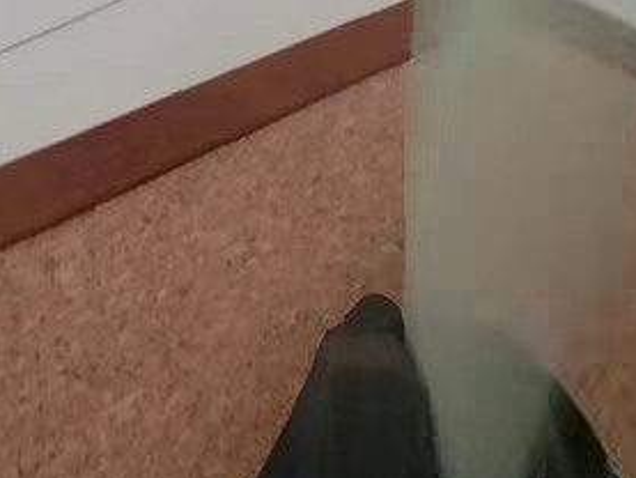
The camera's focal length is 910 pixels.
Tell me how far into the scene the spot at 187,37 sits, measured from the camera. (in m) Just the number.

0.236

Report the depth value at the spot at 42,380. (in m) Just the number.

0.132

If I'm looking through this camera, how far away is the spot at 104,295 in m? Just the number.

0.145

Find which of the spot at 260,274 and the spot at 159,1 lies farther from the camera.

spot at 159,1

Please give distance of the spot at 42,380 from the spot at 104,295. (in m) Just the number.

0.019

